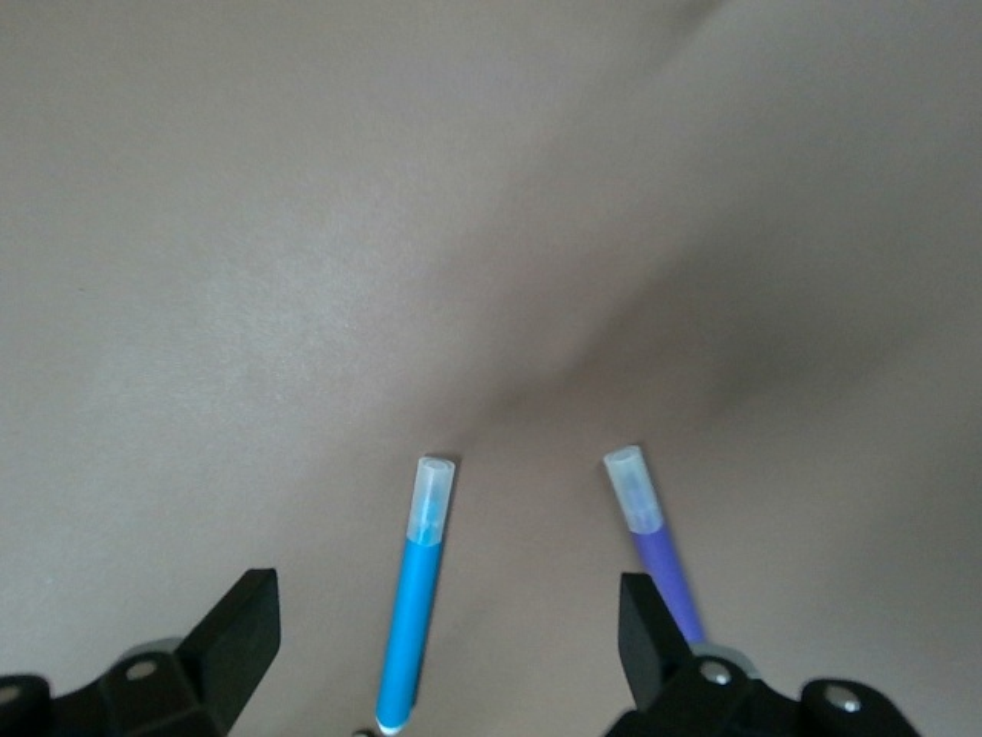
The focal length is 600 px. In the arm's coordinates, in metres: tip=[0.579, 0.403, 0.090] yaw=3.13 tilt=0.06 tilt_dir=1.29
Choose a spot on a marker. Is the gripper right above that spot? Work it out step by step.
Marker: pixel (434, 472)
Where the gripper would land: (471, 471)
Gap right in the picture ≈ -0.015 m
Gap up in the picture ≈ 0.002 m
Picture right, in the arm's axes = (cos(yaw), sin(yaw)) = (cos(3.13), sin(3.13)) = (-1.000, 0.012)
Picture up, in the arm's axes = (-sin(yaw), cos(yaw)) = (-0.012, -1.000)
Move = gap right · picture right + gap up · picture up = -0.015 · (-1.000, 0.012) + 0.002 · (-0.012, -1.000) = (0.015, -0.002) m
New position = tip + move = (0.579, 0.403) + (0.015, -0.002) = (0.594, 0.401) m
Distance to move = √(0.015² + (-0.002)²) = 0.015 m
Lined up (within 0.02 m)? 0.015 < 0.02, so yes
